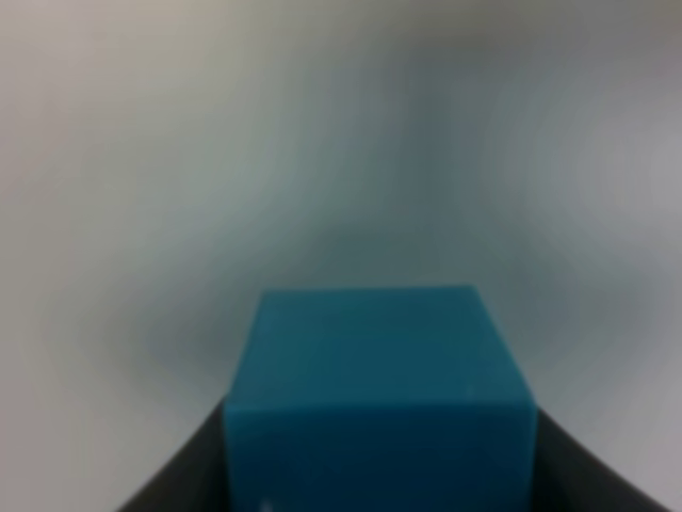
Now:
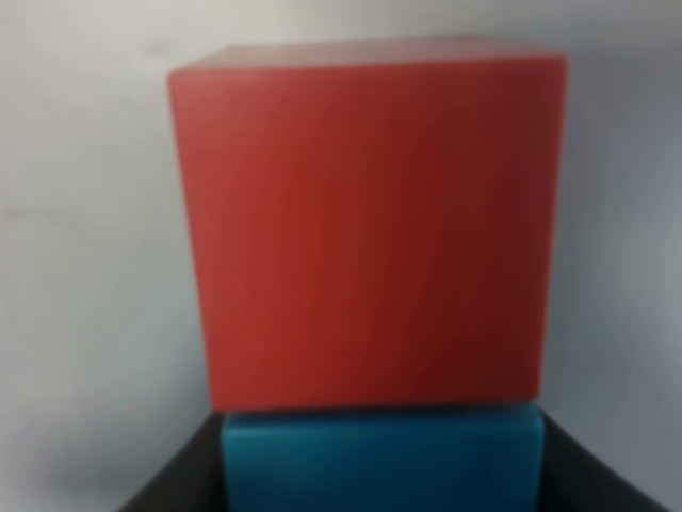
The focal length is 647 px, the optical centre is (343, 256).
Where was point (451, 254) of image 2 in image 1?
out of view
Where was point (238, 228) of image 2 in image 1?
out of view
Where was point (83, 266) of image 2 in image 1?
out of view
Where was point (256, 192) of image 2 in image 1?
out of view
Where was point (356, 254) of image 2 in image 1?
out of view
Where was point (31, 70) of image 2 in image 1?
out of view
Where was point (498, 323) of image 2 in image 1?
out of view
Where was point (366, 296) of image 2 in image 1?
out of view
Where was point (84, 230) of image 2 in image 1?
out of view
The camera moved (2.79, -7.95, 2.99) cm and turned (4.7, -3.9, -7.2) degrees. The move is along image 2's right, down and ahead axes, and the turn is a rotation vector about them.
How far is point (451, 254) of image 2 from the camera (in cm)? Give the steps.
Match in image 1: out of view, so can't triangulate
Depth ≈ 9.2 cm
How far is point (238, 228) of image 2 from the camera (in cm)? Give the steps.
Match in image 1: out of view, so can't triangulate
Depth ≈ 8.9 cm
